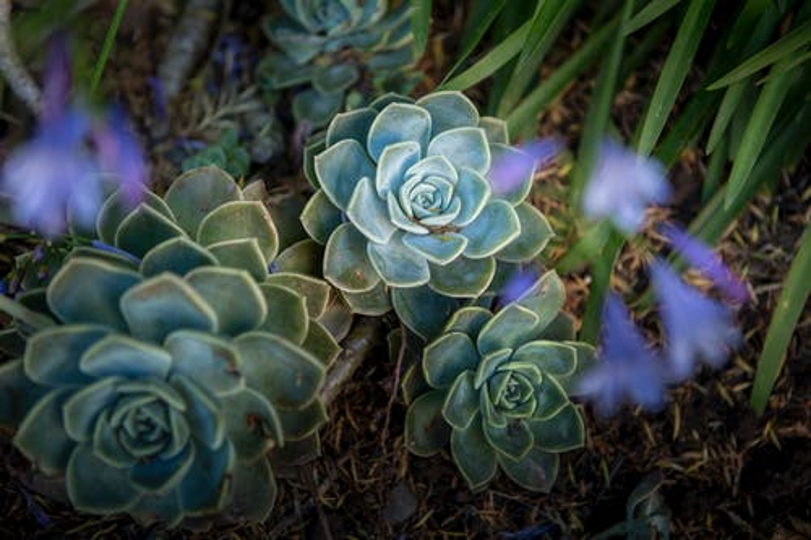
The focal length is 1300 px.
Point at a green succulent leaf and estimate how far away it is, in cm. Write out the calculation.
Pixel: (166, 308)
Edge pixels: (122, 305), (214, 312)
Size in pixels = sqrt((214 - 122)^2 + (312 - 305)^2) = 92 px
Actual size: about 4.4 cm
Distance from the camera = focal length * actual size / size in pixels = 1300 * 4.4 / 92 = 62.2 cm
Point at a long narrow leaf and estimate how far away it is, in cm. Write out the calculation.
Pixel: (758, 130)
Edge pixels: (725, 206), (790, 57)
Size in pixels = sqrt((790 - 725)^2 + (206 - 57)^2) = 163 px
Actual size: about 9.4 cm
Distance from the camera = focal length * actual size / size in pixels = 1300 * 9.4 / 163 = 75.0 cm
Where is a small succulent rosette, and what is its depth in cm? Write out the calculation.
Pixel: (419, 201)
Edge pixels: (312, 198), (542, 214)
Size in pixels = sqrt((542 - 312)^2 + (214 - 198)^2) = 231 px
Actual size: about 12.4 cm
Distance from the camera = focal length * actual size / size in pixels = 1300 * 12.4 / 231 = 69.8 cm
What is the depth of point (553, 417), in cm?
71.5
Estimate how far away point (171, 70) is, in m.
0.889
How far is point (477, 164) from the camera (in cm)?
70.3
